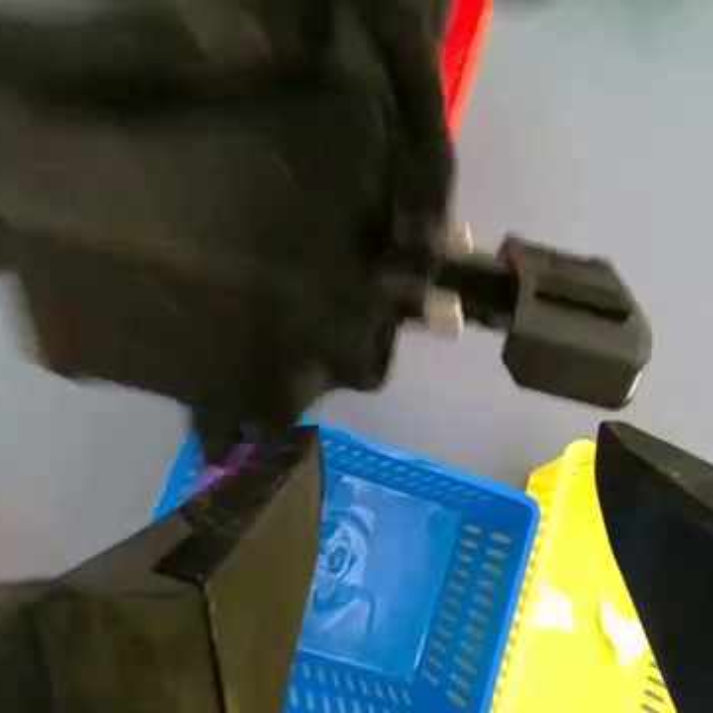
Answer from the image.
**The yellow basket at (x=581, y=666) on the left side of the tool?**
No.

**Forward distance along the approach axis, fingertips to the blue basket at (x=426, y=535) in inches? Use a full sentence.**
Measured along the approach axis, the fingertips are short of the blue basket at (x=426, y=535) by 6.8 inches.

**Depth to the yellow basket at (x=581, y=666), please. Answer in inches. Use a full sentence.**
The range from the camera to the yellow basket at (x=581, y=666) is 12.9 inches.

